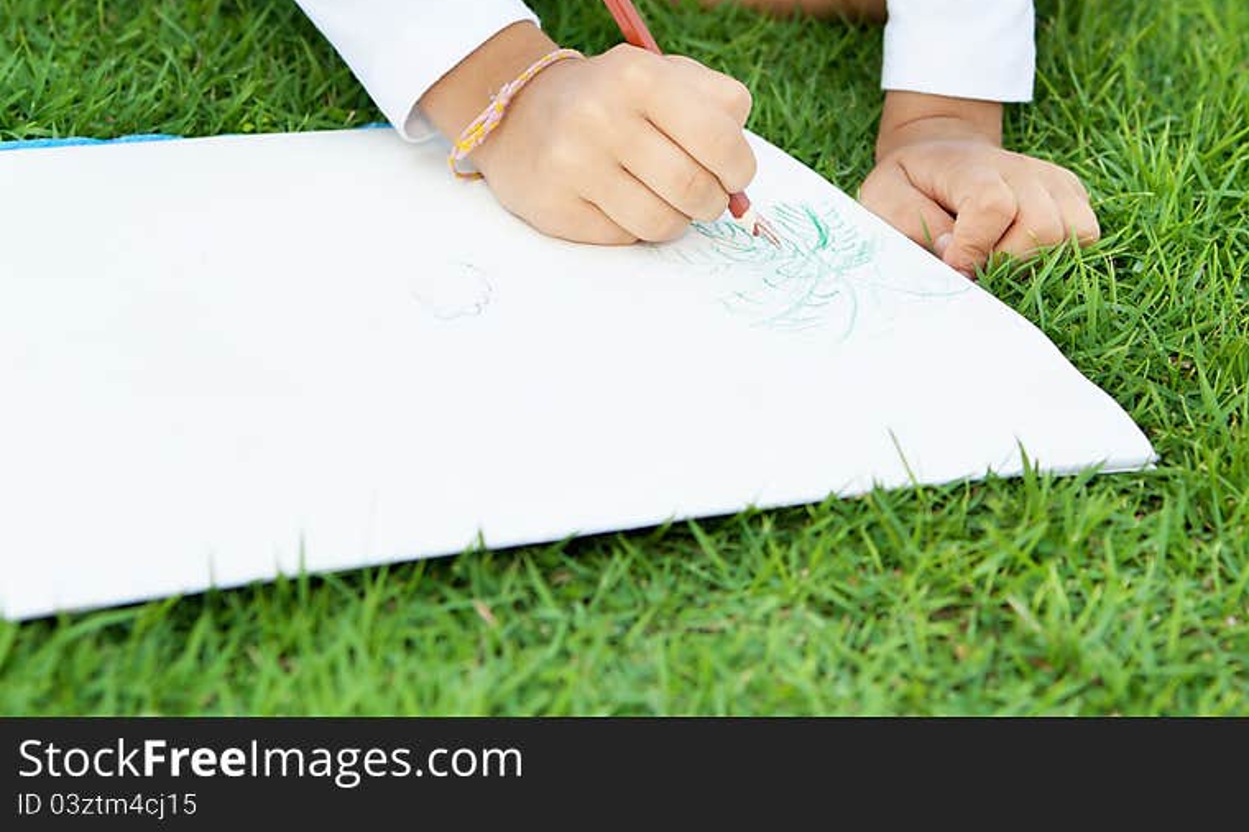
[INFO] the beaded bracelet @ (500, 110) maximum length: 5.0 cm.
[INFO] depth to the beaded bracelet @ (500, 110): 75.9 cm.
